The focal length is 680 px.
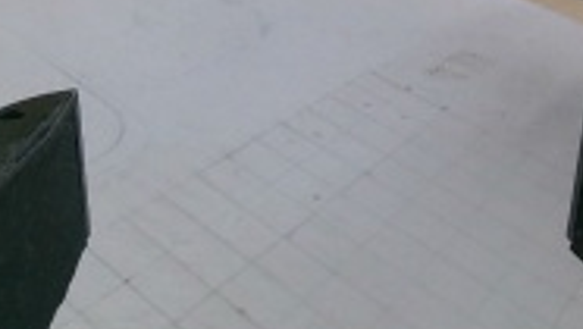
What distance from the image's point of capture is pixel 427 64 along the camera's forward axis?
0.40 metres

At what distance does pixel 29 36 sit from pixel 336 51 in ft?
0.56

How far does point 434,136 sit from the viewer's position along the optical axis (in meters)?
0.34

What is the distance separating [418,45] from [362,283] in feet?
0.68

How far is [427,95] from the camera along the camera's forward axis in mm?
375

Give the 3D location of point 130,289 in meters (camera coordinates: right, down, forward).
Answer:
(-0.056, 0.043, 0.237)

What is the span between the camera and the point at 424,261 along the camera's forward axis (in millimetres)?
274

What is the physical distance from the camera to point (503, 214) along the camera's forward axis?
0.31m

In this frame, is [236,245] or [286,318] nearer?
[286,318]

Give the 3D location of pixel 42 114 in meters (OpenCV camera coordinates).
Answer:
(-0.034, -0.007, 0.091)

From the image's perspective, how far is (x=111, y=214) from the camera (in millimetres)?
263

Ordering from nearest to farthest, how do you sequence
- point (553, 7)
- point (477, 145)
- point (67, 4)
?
1. point (477, 145)
2. point (67, 4)
3. point (553, 7)

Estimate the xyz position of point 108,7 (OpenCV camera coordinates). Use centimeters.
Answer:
(-10.8, -9.2, 38.9)

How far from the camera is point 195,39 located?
379mm

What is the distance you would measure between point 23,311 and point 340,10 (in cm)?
38.4

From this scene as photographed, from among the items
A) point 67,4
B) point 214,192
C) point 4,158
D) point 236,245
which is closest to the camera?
point 4,158

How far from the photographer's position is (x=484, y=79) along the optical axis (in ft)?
1.31

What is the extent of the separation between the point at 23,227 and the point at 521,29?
17.32 inches

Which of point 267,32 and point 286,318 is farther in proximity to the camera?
point 267,32

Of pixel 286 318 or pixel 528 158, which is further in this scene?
pixel 528 158

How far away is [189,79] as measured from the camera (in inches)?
13.58

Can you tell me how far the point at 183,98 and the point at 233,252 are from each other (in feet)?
0.33

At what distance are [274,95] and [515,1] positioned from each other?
0.25 meters
